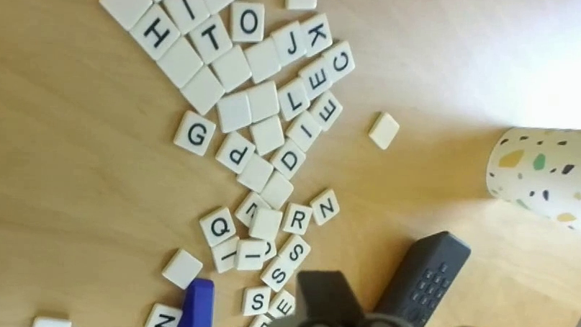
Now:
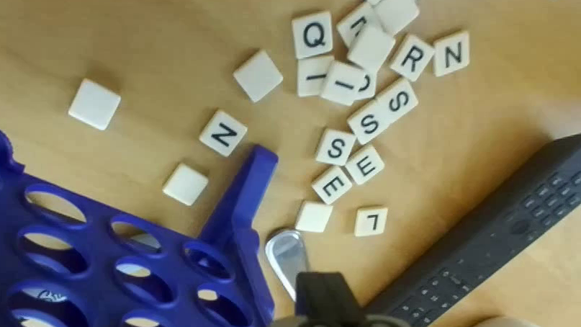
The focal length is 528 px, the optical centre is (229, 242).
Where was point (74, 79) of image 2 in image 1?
[26, 320]
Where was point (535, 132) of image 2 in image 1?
[401, 239]
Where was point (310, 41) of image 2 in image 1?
[217, 231]
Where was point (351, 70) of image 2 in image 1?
[255, 243]
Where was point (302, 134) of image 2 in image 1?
[227, 298]
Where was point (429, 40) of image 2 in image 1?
[306, 203]
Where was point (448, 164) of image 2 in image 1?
hidden
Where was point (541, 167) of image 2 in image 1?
[414, 266]
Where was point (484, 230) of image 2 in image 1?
out of view
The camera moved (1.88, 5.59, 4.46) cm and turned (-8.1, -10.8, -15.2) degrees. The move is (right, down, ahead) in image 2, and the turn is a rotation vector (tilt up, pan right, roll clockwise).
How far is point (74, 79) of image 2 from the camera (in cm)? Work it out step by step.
In image 1: (26, 320)
Lens distortion: small
Without the rotation = (26, 320) rotated by (8.1, 10.8, 15.2) degrees = (131, 203)
Parallax in y = 203 − 79 = 124 px
Pixels from centre = 203 − 242 = -39 px
Depth = (focal length × move down − pixels from centre × move ahead) / parallax = (528 × 5.59 − (-39) × 4.46) / 124 = (2951.52 − (-173.94)) / 124 = 3125.46 / 124 = 25.2 cm
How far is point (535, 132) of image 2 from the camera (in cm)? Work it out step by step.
In image 1: (401, 239)
Lens distortion: small
Without the rotation = (401, 239) rotated by (8.1, 10.8, 15.2) degrees = (524, 225)
Parallax in y = 225 − 132 = 93 px
Pixels from centre = 225 − 242 = -17 px
Depth = (focal length × move down − pixels from centre × move ahead) / parallax = (528 × 5.59 − (-17) × 4.46) / 93 = (2951.52 − (-75.82)) / 93 = 3027.34 / 93 = 32.6 cm
